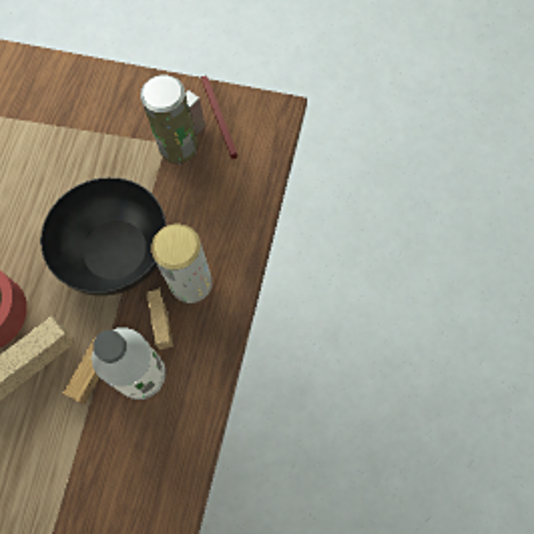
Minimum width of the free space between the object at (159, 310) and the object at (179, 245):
1 centimetre
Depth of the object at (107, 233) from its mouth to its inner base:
6 centimetres
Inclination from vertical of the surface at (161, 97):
88°
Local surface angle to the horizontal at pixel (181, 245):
0°
